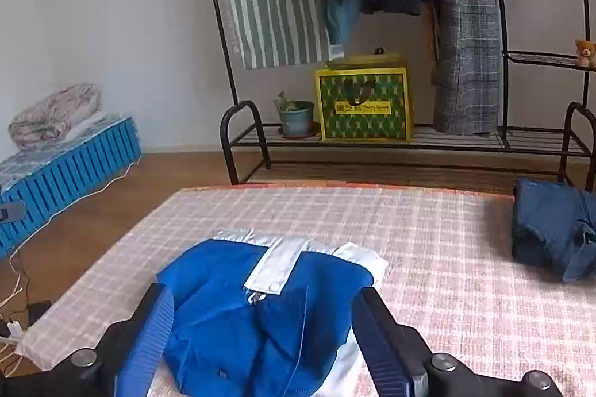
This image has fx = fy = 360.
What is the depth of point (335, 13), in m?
0.928
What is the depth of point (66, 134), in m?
2.119
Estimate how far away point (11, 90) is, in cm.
213.9
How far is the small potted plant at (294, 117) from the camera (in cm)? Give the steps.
Physical size ~ 15.4 cm
Endpoints: (294, 100), (295, 137)
Size in pixels = sqrt((295 - 294)**2 + (137 - 100)**2) = 37 px
Depth = focal length * physical size / size in pixels = 360 * 15.4 / 37 = 149.8 cm
